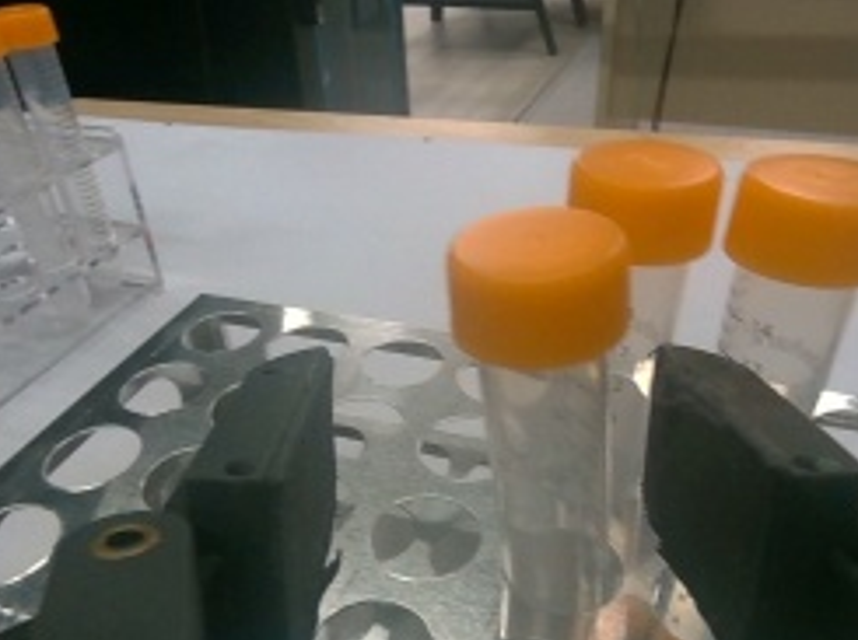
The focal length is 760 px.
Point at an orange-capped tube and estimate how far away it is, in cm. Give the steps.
Pixel: (821, 208)
Opposite edges: (725, 247), (853, 293)
Apparent size = √((853 − 725)² + (293 − 247)²) = 136 px
Real size ≈ 1.7 cm
Depth = focal length × real size ÷ apparent size = 760 × 1.7 ÷ 136 = 9.5 cm
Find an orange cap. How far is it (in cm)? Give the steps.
Pixel: (537, 260)
Opposite edges: (450, 288), (625, 288)
Apparent size = 625 − 450 = 175 px
Real size ≈ 1.9 cm
Depth = focal length × real size ÷ apparent size = 760 × 1.9 ÷ 175 = 8.3 cm
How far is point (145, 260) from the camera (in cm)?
36.7
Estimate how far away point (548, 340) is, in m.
0.08
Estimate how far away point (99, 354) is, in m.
0.31
